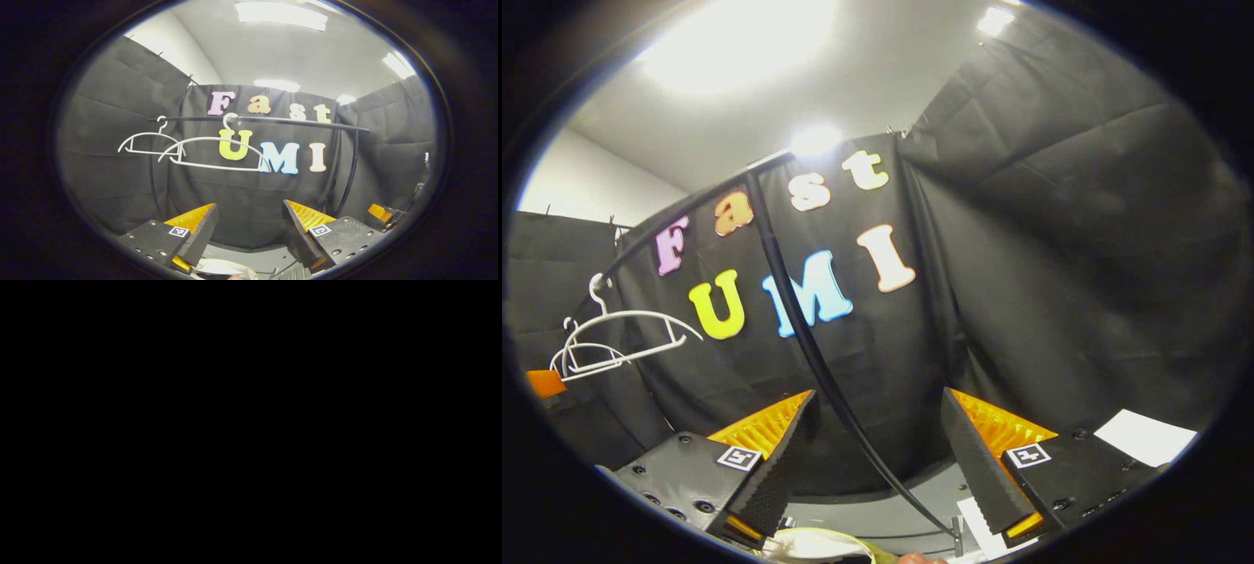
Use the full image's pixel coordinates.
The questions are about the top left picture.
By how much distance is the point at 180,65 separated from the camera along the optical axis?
1.373 m

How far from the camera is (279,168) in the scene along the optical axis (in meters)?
1.146

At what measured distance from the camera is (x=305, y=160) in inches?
44.34

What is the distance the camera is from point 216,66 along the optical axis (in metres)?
2.496

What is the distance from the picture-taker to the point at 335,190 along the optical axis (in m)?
0.929

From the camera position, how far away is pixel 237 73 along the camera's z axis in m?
2.773

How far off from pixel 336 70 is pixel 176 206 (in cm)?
382.4

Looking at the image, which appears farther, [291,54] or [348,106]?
[291,54]

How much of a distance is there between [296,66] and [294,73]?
0.297 metres

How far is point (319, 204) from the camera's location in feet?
3.427

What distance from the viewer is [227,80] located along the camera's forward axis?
3.178 meters

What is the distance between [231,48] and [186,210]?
3089 millimetres

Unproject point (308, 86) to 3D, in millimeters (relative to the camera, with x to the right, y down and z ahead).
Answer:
(1632, -1706, 2770)

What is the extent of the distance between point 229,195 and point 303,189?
74.4 cm

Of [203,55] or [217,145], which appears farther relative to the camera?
[203,55]

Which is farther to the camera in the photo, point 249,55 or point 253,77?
point 253,77

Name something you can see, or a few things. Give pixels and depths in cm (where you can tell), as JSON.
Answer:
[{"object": "laundry hamper", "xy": [228, 267]}, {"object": "black rail", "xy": [272, 120], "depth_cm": 37.1}]

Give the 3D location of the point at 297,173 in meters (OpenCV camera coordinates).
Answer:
(0.475, 0.349, 1.115)
